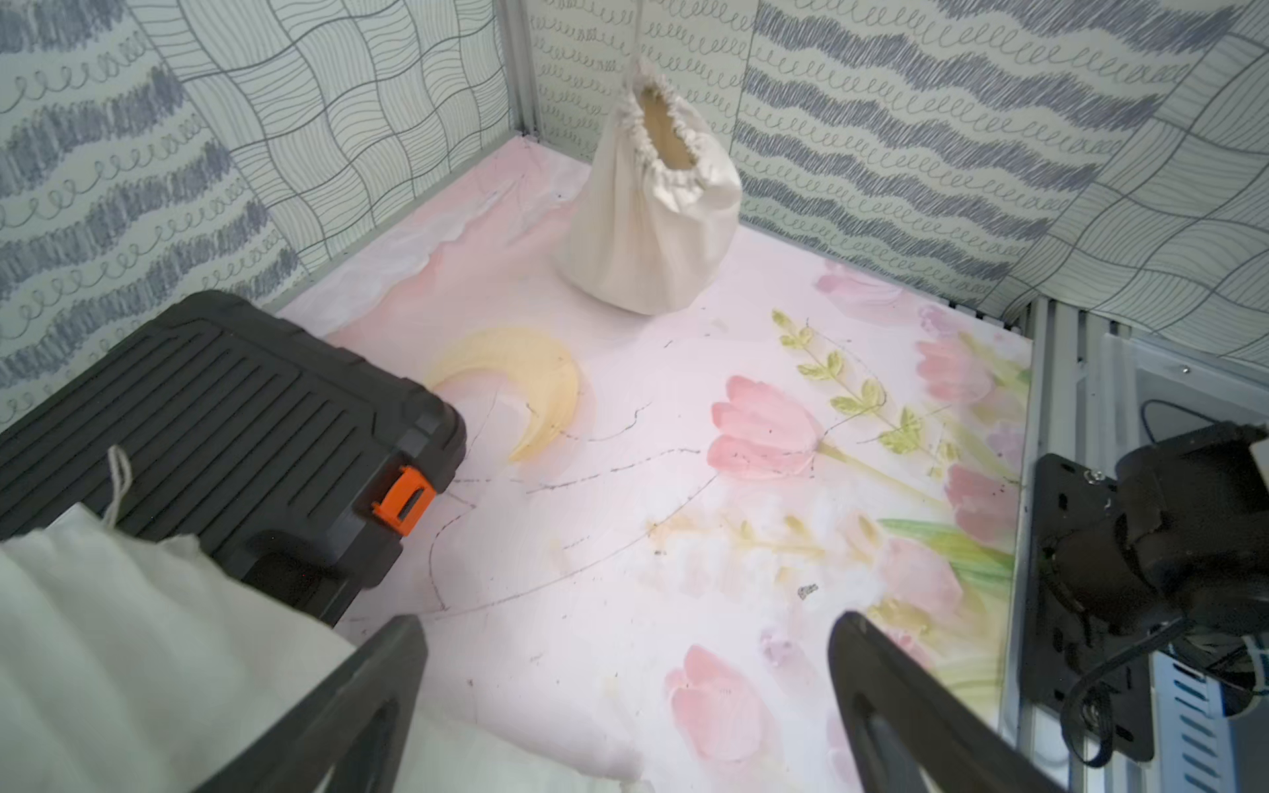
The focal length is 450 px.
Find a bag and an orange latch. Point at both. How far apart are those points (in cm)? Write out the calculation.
Bag: at (658, 202), depth ≈ 33.1 cm
Orange latch: at (412, 493), depth ≈ 31.8 cm
Difference across the image ≈ 26.7 cm
Depth difference = 33.1 - 31.8 = 1.3 cm
Distance = √(difference across the image² + depth difference²) = √(26.7² + 1.3²) = 26.7 cm
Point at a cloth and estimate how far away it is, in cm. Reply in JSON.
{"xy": [156, 662], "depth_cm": 18.7}
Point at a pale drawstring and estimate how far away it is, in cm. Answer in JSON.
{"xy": [121, 469], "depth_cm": 29.5}
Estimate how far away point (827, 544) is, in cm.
35.6
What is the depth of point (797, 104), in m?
0.507
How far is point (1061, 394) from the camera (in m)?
0.437
